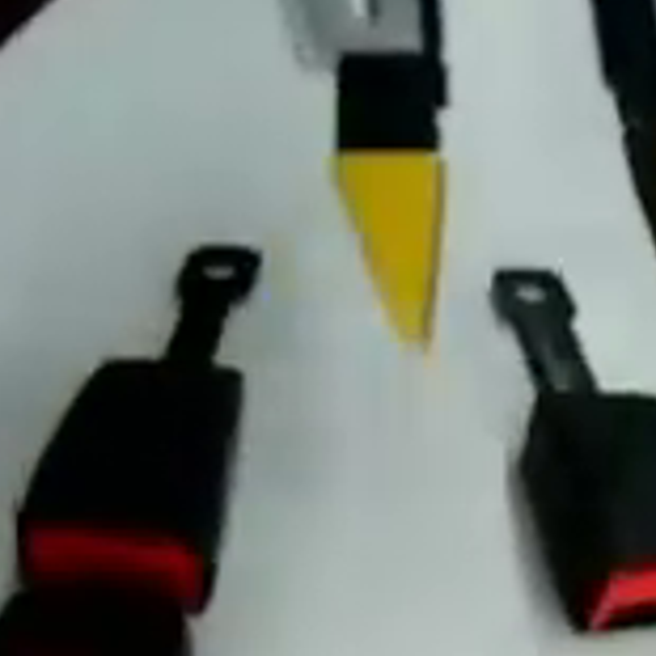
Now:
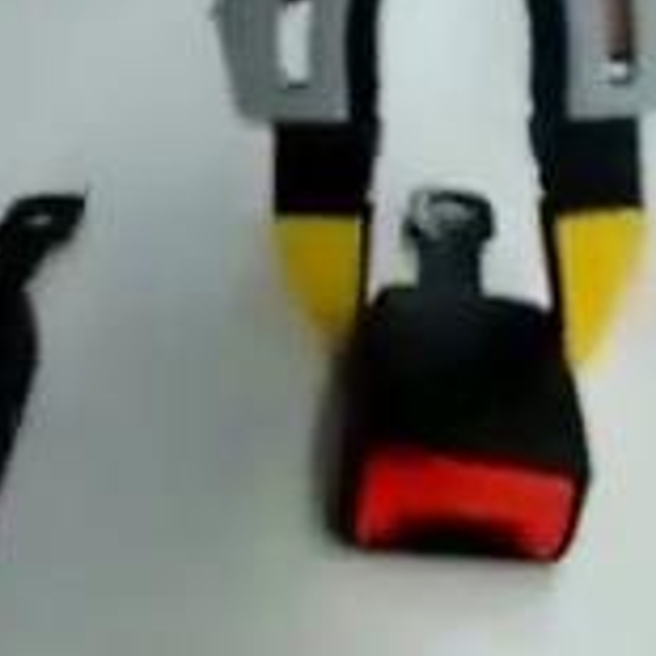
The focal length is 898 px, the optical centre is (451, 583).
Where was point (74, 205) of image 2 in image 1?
[250, 259]
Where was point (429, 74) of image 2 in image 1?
[555, 129]
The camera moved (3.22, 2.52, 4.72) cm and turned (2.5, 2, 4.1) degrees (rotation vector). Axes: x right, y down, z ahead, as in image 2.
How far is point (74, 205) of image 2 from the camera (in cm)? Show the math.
Same point in image 1: (250, 259)
Lens distortion: too large to triangulate
Depth by eye ≈ 25.0 cm
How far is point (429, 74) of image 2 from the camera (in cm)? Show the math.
Same point in image 1: (555, 129)
Lens distortion: too large to triangulate
Depth by eye ≈ 36.7 cm
